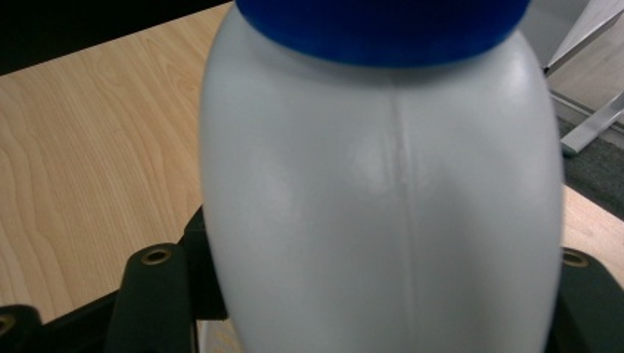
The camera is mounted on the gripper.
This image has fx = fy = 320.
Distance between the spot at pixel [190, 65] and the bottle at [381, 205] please Just about 402 mm.
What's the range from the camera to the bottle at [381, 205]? Somewhere near 53 mm.
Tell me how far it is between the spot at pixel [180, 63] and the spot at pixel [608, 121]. The distance is about 1399 mm.
